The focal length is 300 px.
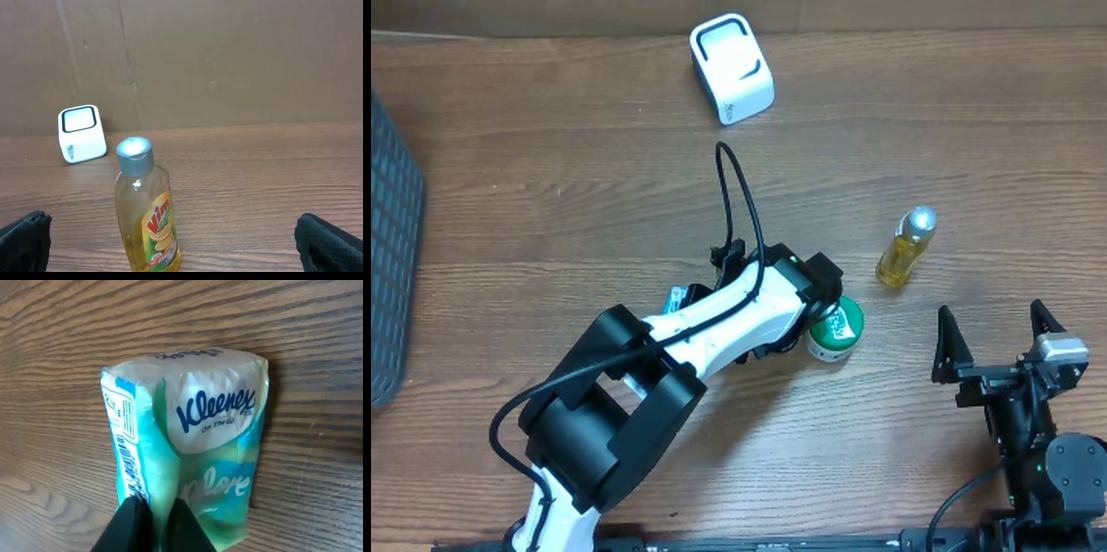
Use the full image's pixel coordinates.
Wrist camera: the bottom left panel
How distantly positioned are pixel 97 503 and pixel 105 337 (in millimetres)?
119

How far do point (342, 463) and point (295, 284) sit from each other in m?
0.059

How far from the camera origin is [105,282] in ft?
0.477

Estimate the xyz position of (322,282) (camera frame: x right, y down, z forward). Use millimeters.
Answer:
(41, -39, 91)

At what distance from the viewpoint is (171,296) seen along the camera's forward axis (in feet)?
0.409

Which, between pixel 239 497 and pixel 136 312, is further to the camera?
pixel 136 312

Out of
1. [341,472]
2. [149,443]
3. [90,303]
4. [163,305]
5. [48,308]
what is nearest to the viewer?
[149,443]

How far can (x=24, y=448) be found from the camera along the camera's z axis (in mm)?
270

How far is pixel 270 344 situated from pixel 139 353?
64 millimetres

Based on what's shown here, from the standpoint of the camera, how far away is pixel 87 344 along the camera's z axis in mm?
168

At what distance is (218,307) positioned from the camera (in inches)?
4.46

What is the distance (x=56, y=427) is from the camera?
220mm

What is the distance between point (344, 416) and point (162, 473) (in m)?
0.061

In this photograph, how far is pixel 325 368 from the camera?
98 mm

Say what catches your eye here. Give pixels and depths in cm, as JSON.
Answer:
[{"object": "tissue pack", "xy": [191, 444], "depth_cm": 8.9}]

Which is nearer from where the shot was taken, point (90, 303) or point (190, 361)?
point (190, 361)

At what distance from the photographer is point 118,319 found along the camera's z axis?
0.147 meters

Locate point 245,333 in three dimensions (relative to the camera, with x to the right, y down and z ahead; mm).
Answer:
(23, -30, 110)
